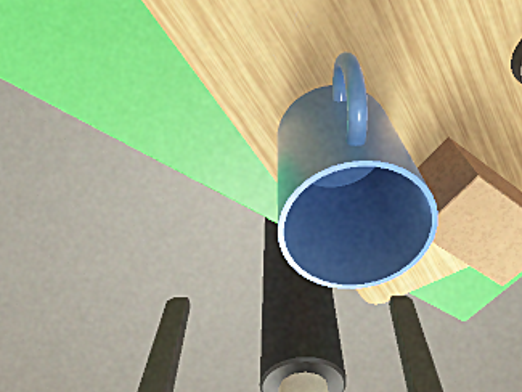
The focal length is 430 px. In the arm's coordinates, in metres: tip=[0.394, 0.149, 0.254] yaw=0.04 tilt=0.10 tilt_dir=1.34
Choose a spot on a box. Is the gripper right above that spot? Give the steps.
Box: pixel (484, 216)
Going straight down, the gripper lands at: (281, 90)
Gap right in the image ~ 0.135 m
Gap up in the image ~ -0.069 m
Image right, in the arm's axes = (cos(yaw), sin(yaw)) = (cos(0.04), sin(0.04)) = (0.999, 0.040)
Image up, in the arm's axes = (-sin(yaw), cos(yaw)) = (-0.040, 0.999)
Move = gap right * image right + gap up * image up = 0.135 * (0.999, 0.040) + (-0.069) * (-0.040, 0.999) = (0.138, -0.064) m
Goal = tip + move = (0.394, 0.149) + (0.138, -0.064) = (0.532, 0.085) m
Distance to move = sqrt(0.138**2 + (-0.064)**2) = 0.152 m
Lined up (within 0.02 m)? 0.152 >= 0.02, so no
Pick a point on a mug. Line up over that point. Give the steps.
Mug: pixel (349, 204)
Going straight down, the gripper lands at: (281, 90)
Gap right in the image ~ 0.048 m
Gap up in the image ~ -0.077 m
Image right, in the arm's axes = (cos(yaw), sin(yaw)) = (cos(0.04), sin(0.04)) = (0.999, 0.040)
Image up, in the arm's axes = (-sin(yaw), cos(yaw)) = (-0.040, 0.999)
Move = gap right * image right + gap up * image up = 0.048 * (0.999, 0.040) + (-0.077) * (-0.040, 0.999) = (0.051, -0.075) m
Goal = tip + move = (0.394, 0.149) + (0.051, -0.075) = (0.445, 0.074) m
Distance to move = sqrt(0.051**2 + (-0.075)**2) = 0.091 m
Lined up already (within 0.02 m)? 0.091 >= 0.02, so no
